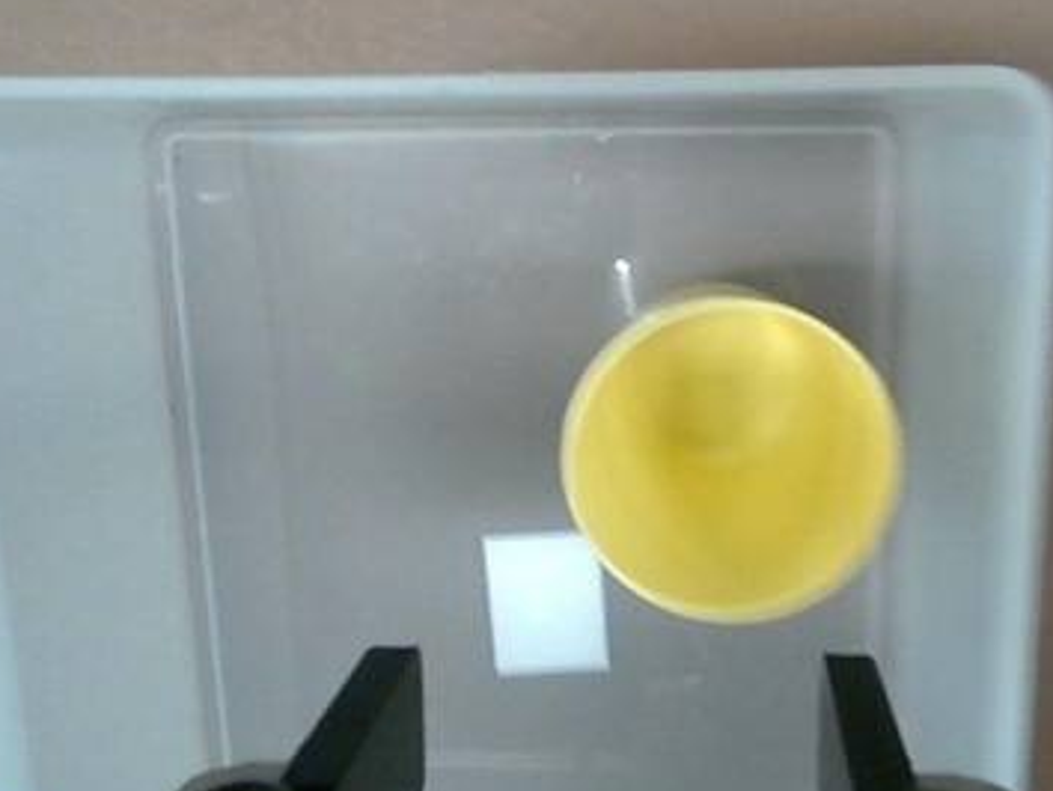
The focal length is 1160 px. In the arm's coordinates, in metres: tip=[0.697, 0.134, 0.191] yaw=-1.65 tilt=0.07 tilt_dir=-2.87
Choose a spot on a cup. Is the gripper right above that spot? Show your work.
Cup: pixel (730, 453)
Spot straight below the gripper: (641, 464)
Offset right in the picture ≈ 0.025 m
Offset up in the picture ≈ -0.009 m
Picture right, in the arm's axes = (cos(yaw), sin(yaw)) = (cos(-1.65), sin(-1.65)) = (-0.079, -0.997)
Picture up, in the arm's axes = (-sin(yaw), cos(yaw)) = (0.997, -0.079)
Move = offset right × picture right + offset up × picture up = 0.025 × (-0.079, -0.997) + (-0.009) × (0.997, -0.079) = (-0.011, -0.024) m
Target = tip + move = (0.697, 0.134) + (-0.011, -0.024) = (0.686, 0.110) m
Distance to move = √((-0.011)² + (-0.024)²) = 0.026 m
Lined up (within 0.02 m)? 0.026 ≥ 0.02, so no
